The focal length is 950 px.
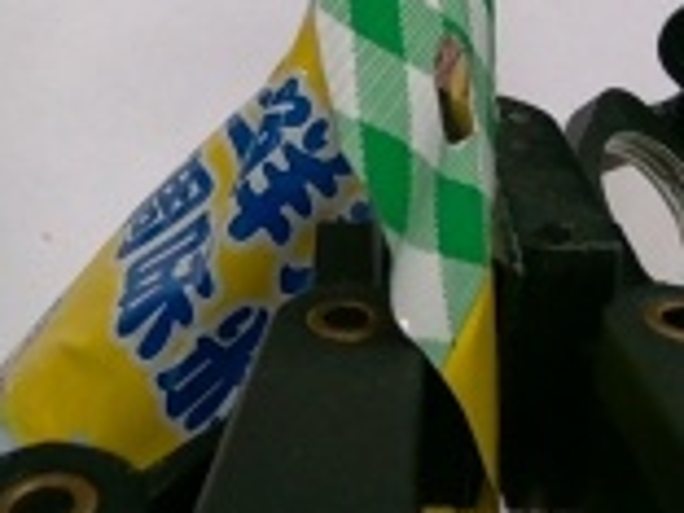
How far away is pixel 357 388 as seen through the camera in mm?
69

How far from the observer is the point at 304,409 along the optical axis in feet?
0.219

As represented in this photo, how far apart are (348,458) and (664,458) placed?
0.021m

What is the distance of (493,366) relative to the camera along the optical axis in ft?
0.281

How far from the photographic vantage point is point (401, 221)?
8.2 cm

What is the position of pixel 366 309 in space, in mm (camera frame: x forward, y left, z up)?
(79, -2, -4)

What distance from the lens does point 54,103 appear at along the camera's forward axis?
0.288 metres

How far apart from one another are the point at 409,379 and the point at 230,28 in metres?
0.288

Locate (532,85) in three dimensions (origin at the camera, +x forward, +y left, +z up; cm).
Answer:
(43.1, -8.8, 7.9)

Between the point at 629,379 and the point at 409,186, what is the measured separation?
0.081 ft

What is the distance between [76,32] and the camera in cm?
30.1

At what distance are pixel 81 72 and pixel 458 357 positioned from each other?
0.245 meters

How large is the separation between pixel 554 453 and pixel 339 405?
0.094 feet

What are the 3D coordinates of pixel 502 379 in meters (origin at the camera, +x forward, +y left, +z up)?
(0.087, -0.014, -0.011)

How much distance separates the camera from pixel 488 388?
8.5 centimetres

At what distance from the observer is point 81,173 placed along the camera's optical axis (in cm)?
28.4

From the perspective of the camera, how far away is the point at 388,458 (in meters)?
0.062

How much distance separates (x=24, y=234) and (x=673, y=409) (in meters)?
0.232
